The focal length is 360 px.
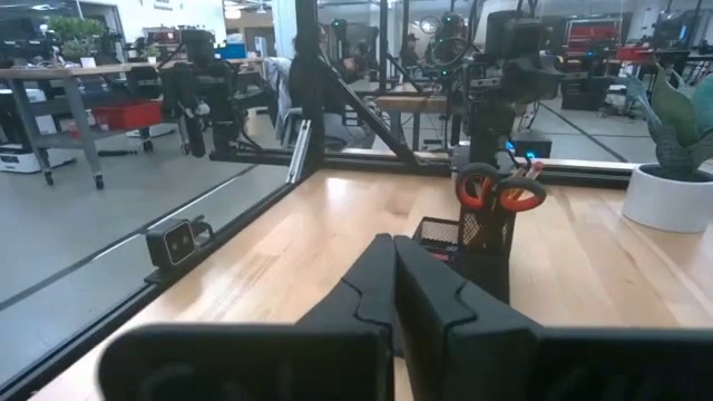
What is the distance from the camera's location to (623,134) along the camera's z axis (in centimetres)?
385.8

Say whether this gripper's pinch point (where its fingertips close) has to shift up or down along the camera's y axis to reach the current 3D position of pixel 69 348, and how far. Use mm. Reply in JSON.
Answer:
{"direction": "down", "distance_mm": 110}

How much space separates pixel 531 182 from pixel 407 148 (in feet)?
1.515

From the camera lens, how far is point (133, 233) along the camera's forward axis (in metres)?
2.275

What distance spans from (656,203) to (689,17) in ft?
16.153

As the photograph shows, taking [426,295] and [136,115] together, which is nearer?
[426,295]

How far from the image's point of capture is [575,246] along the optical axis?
1.553 feet

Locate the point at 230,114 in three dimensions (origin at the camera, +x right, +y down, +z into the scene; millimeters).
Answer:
(-277, -193, 806)

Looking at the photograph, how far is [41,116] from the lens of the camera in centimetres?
305.2

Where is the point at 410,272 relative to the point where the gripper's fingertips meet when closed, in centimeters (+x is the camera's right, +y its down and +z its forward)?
(0.2, -0.2, -2.6)

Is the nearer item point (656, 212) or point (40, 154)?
point (656, 212)

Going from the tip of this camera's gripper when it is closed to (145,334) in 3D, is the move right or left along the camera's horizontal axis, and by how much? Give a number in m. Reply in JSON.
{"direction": "left", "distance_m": 0.031}

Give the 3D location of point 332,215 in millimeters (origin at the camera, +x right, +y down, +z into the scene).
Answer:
(-35, 23, 580)

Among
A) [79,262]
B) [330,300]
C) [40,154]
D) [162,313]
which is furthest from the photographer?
[40,154]

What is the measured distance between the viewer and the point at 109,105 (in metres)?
3.355

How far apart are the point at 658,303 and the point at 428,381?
0.420 meters

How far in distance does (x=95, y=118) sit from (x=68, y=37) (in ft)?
2.387

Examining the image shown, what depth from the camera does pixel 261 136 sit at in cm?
89.0

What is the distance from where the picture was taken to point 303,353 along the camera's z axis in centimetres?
3.5

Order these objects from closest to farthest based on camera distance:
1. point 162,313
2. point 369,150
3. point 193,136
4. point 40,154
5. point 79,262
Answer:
point 162,313
point 193,136
point 369,150
point 79,262
point 40,154

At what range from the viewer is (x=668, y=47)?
3982 mm

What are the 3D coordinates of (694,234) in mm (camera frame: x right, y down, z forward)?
(468, 46, 497)

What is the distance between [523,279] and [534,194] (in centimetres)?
15.0

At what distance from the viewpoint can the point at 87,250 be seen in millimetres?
2081

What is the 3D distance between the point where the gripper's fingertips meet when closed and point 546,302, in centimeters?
33.3

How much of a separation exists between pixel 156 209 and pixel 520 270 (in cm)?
271.0

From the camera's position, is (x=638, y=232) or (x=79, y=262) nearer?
(x=638, y=232)
